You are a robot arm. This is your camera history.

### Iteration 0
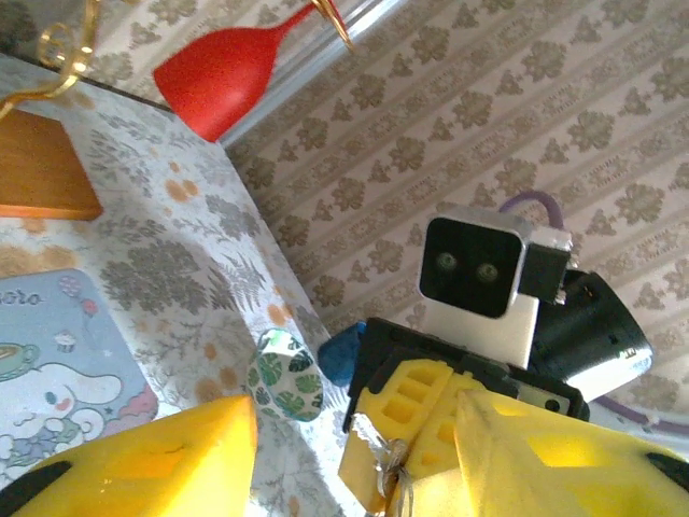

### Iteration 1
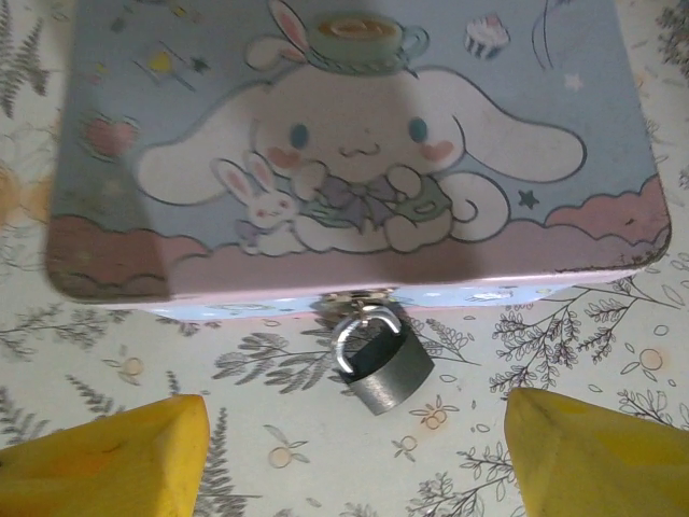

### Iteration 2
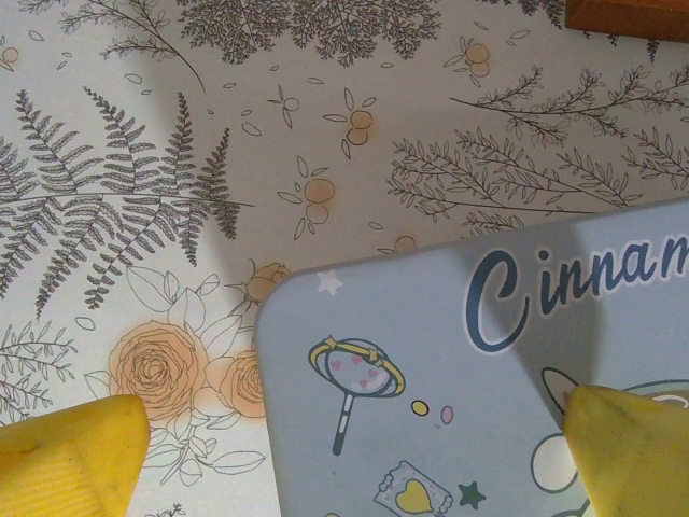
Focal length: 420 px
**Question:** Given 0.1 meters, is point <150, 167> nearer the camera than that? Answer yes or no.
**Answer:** No.

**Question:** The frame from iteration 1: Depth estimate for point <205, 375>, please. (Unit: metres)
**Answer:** About 0.177 meters.

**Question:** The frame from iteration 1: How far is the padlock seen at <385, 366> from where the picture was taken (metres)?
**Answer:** About 0.150 meters.

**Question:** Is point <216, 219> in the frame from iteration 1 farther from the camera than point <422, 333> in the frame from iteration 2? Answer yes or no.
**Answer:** Yes.

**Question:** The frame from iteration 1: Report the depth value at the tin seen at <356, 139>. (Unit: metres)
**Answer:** About 0.122 meters.

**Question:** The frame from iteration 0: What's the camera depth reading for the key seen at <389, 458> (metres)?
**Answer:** About 0.126 meters.

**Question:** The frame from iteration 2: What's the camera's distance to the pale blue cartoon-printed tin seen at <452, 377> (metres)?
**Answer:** About 0.092 meters.

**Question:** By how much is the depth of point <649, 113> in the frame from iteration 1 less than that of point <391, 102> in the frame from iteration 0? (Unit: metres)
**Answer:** 0.572 meters.

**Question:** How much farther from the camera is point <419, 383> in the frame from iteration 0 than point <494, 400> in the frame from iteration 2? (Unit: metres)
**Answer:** 0.067 meters.

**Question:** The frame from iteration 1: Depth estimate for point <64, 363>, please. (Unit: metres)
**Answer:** About 0.179 meters.

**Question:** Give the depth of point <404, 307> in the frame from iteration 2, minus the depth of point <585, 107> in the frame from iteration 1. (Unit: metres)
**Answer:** -0.029 meters.

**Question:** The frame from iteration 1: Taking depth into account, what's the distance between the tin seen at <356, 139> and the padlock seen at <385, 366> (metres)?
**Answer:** About 0.079 meters.

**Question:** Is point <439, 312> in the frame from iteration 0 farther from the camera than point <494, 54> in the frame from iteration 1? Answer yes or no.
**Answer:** Yes.

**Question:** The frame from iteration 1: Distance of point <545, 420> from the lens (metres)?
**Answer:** About 0.075 meters.

